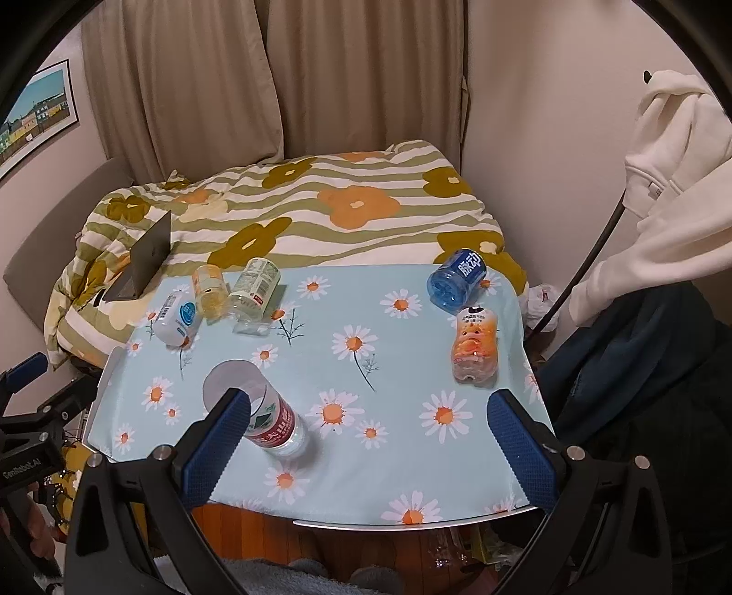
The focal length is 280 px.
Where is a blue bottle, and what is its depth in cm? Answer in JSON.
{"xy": [451, 286], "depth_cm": 38.0}
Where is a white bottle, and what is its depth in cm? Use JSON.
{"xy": [174, 323], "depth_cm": 36.2}
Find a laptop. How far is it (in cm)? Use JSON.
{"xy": [148, 252], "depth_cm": 75.0}
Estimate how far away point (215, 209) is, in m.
1.02
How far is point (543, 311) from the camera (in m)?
0.73
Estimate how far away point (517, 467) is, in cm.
7.8
